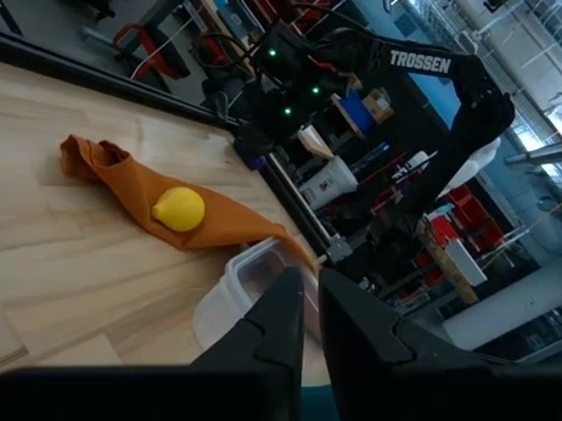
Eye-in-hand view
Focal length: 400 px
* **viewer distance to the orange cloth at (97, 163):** 31.4 cm.
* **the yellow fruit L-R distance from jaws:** 10.2 cm left.
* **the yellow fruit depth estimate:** 37.5 cm.
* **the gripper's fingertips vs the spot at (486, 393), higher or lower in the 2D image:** Higher.
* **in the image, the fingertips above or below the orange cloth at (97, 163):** Below.
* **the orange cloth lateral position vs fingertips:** 15.3 cm left.
